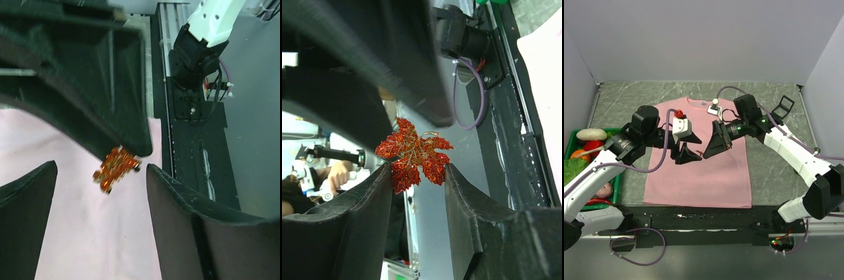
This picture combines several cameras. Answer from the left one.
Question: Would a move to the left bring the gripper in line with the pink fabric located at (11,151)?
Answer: yes

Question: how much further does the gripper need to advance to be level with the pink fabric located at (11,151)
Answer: Moving straight along its axis, the tool tip reaches the level of the pink fabric located at (11,151) after 188 mm.

